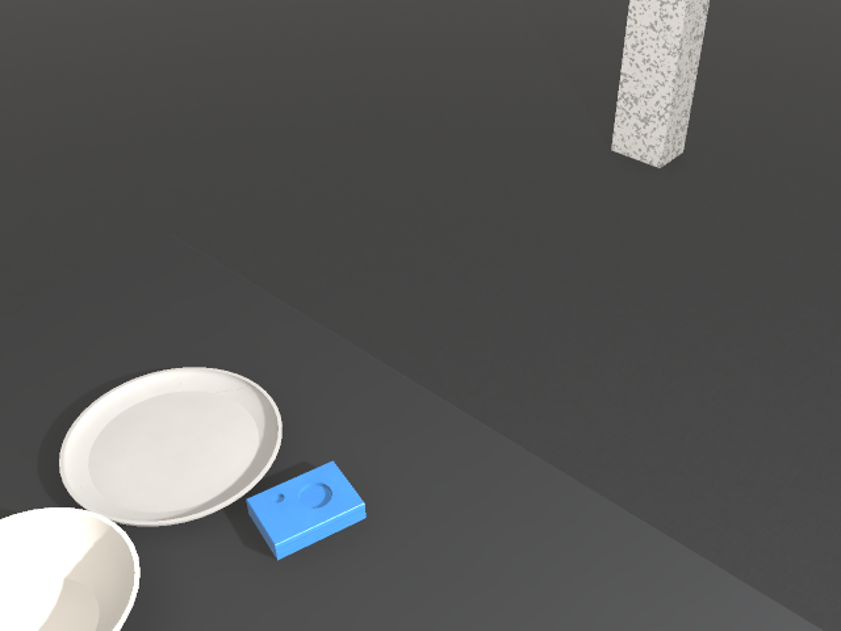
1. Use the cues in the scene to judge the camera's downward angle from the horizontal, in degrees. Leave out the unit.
38
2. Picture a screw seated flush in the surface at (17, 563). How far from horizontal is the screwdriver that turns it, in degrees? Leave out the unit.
47
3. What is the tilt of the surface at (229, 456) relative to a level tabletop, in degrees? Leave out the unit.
0
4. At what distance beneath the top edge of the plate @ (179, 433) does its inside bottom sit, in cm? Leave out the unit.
0.9
